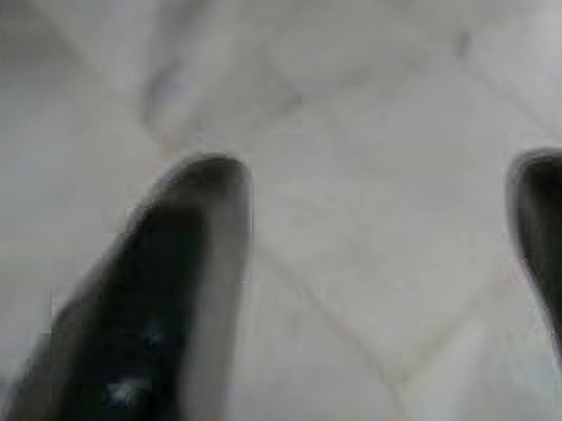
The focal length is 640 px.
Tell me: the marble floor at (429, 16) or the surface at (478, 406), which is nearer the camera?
the surface at (478, 406)
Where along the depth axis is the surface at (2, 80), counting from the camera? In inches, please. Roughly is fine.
33 in
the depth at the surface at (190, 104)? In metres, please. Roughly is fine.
0.80 m
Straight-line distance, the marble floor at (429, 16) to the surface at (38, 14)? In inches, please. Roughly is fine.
21 in
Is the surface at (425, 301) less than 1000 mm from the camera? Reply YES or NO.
YES
